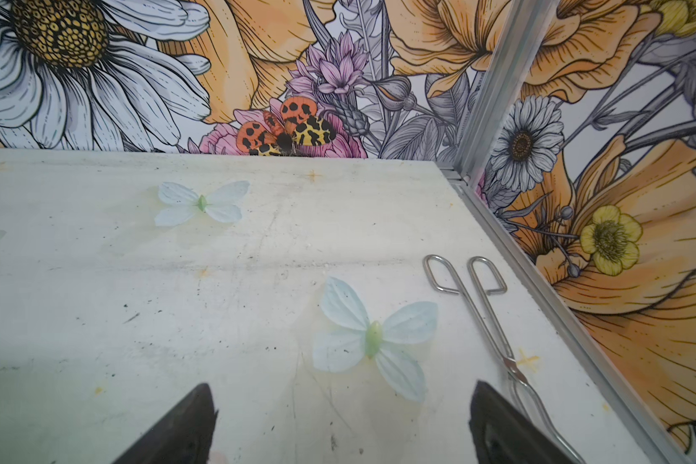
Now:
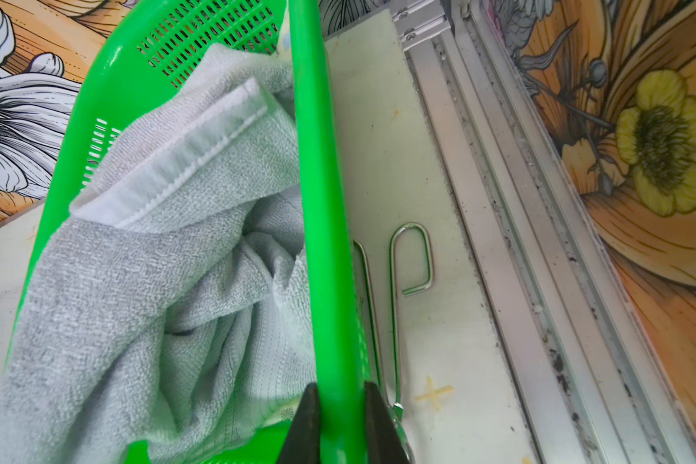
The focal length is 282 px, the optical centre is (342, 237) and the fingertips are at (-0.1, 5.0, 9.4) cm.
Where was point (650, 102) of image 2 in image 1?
[601, 220]
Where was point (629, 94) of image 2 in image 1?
[587, 219]
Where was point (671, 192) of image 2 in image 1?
[618, 260]
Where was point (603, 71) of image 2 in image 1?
[570, 211]
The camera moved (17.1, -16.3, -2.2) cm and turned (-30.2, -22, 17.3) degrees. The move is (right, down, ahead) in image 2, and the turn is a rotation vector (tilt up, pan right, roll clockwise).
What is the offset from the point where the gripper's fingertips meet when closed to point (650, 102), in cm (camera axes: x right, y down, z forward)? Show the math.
Match in image 1: (601, 220)
Lens distortion: small
Corrected for the turn = (601, 220) rotated by (30.2, 22, -17.3) degrees = (1139, -326)
Shift in x = 1139 - 650 = 489 px
Pixels from centre = 1139 - 342 = 797 px
Depth = (focal length · move right - pixels from centre · move ahead) / shift = (282 · 17.1 - 797 · (-2.2)) / 489 = (4822.2 - (-1753.4)) / 489 = 6575.6 / 489 = 13.4 cm
Right of the camera ≈ 14.6 cm
Down from the camera ≈ -6.0 cm
Offset = (right, down, depth) - fingertips = (14.6, -6.0, 13.4) - (-0.1, 5.0, 9.4) = (14.7, -11.0, 4.0) cm
Would closing now pinch that exact spot? no
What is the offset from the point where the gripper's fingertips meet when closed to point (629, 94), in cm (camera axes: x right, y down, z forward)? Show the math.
Match in image 1: (587, 219)
Lens distortion: small
Corrected for the turn = (587, 219) rotated by (30.2, 22, -17.3) degrees = (1067, -293)
Shift in x = 1067 - 629 = 438 px
Pixels from centre = 1067 - 342 = 725 px
Depth = (focal length · move right - pixels from centre · move ahead) / shift = (282 · 17.1 - 725 · (-2.2)) / 438 = (4822.2 - (-1595)) / 438 = 6417.2 / 438 = 14.7 cm
Right of the camera ≈ 14.9 cm
Down from the camera ≈ -7.0 cm
Offset = (right, down, depth) - fingertips = (14.9, -7.0, 14.7) - (-0.1, 5.0, 9.4) = (15.0, -12.0, 5.3) cm
Would closing now pinch that exact spot? no
